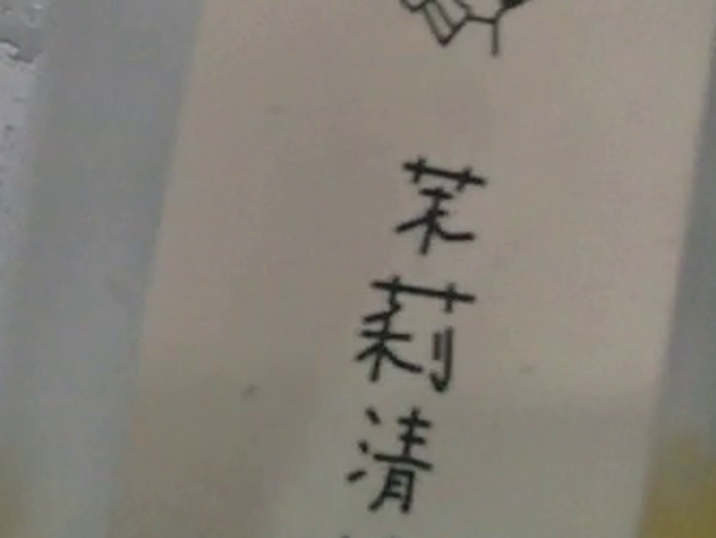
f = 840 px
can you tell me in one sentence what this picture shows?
it's a close-up of a pale beige panel with black chinese characters running down it, part of a line drawing at the top, and greyish areas on either side.
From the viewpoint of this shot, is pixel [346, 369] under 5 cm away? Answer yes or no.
no
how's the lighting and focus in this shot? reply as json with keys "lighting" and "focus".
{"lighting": "dim", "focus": "a bit soft"}
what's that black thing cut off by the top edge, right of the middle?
it's the bottom part of a black line drawing.
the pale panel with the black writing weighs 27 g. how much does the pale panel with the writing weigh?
it weighs 27 g.
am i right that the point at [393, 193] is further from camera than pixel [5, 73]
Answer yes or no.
no
